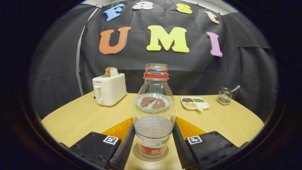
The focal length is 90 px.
Input: Which is farther away in this picture, the white toaster at (109, 89) or the orange mat at (189, 129)?
Output: white toaster
Input: What's the z-distance of the pale plate at (153, 101) from the camera (centimetres)? Digits only.
Output: 9
Input: Taking depth into account, what's the distance between the white toaster at (109, 89) and the white divided dish at (195, 103) (centimetres)? Digits only.
Output: 45
